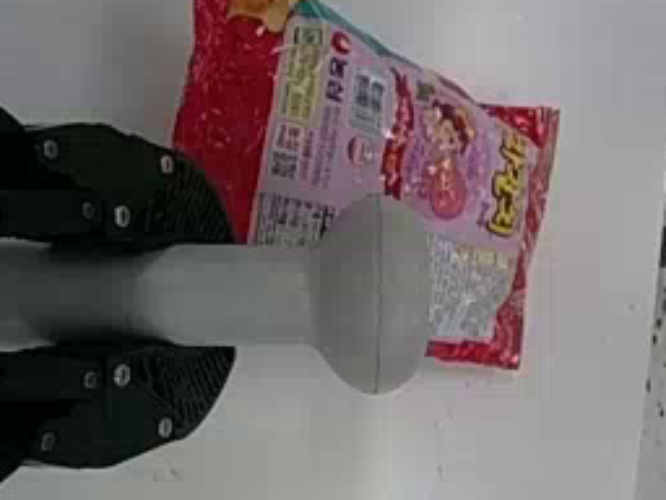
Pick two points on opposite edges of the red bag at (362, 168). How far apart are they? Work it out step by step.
Real size ≈ 22.1 cm
Endpoints: (187, 83), (531, 251)
Apparent size = sqrt((531 - 187)^2 + (251 - 83)^2) = 383 px
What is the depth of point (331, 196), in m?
0.265
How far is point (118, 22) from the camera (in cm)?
26.2
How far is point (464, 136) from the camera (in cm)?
31.1
